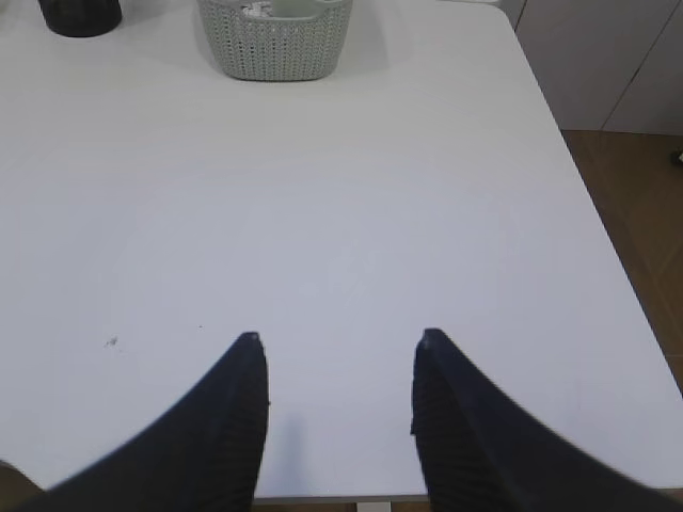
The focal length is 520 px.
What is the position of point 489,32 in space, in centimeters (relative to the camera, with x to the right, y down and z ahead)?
(17.8, -24.9, 64.6)

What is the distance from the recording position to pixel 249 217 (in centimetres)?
43.0

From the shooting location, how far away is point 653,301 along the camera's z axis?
128.3 cm

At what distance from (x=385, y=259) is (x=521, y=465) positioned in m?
0.346

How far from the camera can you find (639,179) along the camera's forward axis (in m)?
1.548

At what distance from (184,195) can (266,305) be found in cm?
12.8

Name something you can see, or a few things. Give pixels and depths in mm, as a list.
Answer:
- basket [275, 43]: 498 mm

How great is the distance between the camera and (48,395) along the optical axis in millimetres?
326

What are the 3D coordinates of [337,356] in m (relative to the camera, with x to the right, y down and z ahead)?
(-0.004, 0.083, 0.360)

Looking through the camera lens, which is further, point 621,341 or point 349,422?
point 621,341

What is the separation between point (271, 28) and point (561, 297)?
0.343 meters

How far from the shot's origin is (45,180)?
0.433 metres

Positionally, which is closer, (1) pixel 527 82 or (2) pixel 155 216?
(2) pixel 155 216

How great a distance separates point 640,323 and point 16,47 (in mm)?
633

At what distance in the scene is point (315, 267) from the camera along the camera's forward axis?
1.324 feet

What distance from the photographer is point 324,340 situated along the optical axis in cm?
36.6

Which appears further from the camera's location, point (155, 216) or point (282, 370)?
point (155, 216)

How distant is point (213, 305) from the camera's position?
37.5 cm
